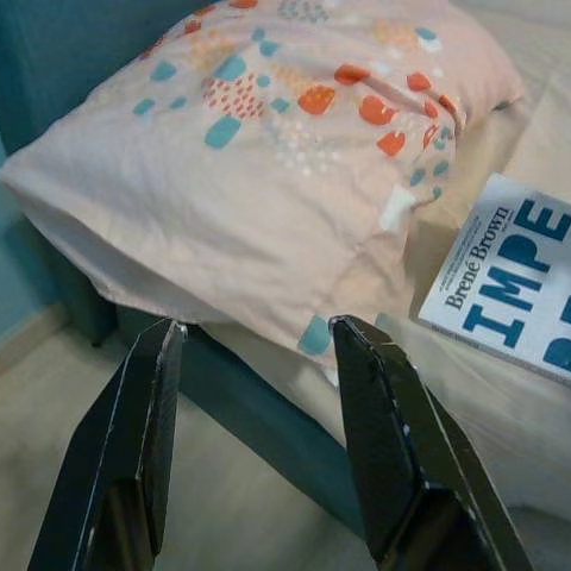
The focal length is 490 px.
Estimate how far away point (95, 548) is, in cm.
6.2
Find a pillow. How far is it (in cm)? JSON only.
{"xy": [269, 143], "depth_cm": 41.3}
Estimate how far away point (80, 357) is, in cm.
86.7
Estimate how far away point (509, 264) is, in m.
0.423
